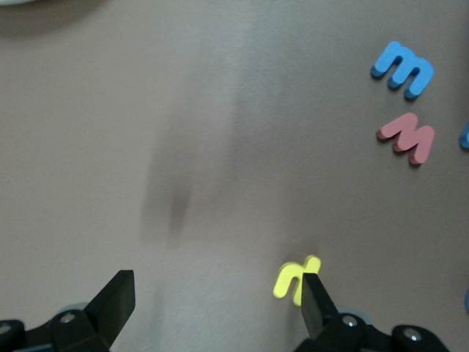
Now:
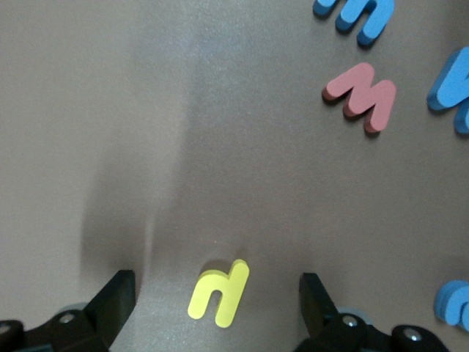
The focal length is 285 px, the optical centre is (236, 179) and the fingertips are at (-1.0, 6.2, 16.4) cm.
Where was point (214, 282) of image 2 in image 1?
[293, 271]
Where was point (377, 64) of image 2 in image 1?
[420, 113]
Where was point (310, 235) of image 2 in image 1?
[366, 239]
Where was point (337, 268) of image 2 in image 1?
[388, 265]
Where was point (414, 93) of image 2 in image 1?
[448, 135]
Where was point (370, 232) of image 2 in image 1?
[412, 239]
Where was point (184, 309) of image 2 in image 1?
[269, 290]
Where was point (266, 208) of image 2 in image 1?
[331, 218]
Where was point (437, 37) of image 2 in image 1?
[467, 93]
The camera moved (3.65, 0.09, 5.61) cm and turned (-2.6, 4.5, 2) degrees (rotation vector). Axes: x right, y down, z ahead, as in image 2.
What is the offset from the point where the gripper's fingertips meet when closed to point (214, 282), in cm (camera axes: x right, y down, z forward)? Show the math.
Match in image 1: (293, 271)
Lens distortion: small
Corrected for the turn = (293, 271) rotated by (2.6, -4.5, -2) degrees = (272, 254)
Shift in x = 272 - 214 = 58 px
Pixels from centre = 272 - 236 = 36 px
Depth = (focal length * move right - pixels from centre * move ahead) / shift = (285 * 3.65 - 36 * 5.61) / 58 = (1040.25 - 201.96) / 58 = 838.29 / 58 = 14.5 cm
Right of the camera = (x - centre x) * depth / focal length = (214 - 236) * 14.5 / 285 = -1.1 cm
Down from the camera = (y - centre y) * depth / focal length = (282 - 179) * 14.5 / 285 = 5.2 cm
Offset = (right, down, depth) - fingertips = (-1.1, 5.2, 14.5) - (-1.0, 6.2, 16.4) = (-0.1, -1.0, -1.9) cm
If I closed now, would that point be between the fingertips? maybe
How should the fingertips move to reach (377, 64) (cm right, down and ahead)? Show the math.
Match in image 1: (420, 113)
Lens distortion: small
Corrected for the turn = (420, 113) rotated by (2.6, -4.5, -2) degrees = (389, 97)
Shift in y = 97 - 64 = 33 px
Pixels from centre = 97 - 179 = -82 px
Depth = (focal length * move down - pixels from centre * move ahead) / shift = (285 * 0.09 - (-82) * 5.61) / 33 = (25.65 - (-460.02)) / 33 = 485.67 / 33 = 14.7 cm
Right of the camera = (x - centre x) * depth / focal length = (377 - 236) * 14.7 / 285 = 7.3 cm
Down from the camera = (y - centre y) * depth / focal length = (64 - 179) * 14.7 / 285 = -5.9 cm
Offset = (right, down, depth) - fingertips = (7.3, -5.9, 14.7) - (-1.0, 6.2, 16.4) = (8.3, -12.1, -1.7) cm
If I closed now, would that point be between the fingertips? no
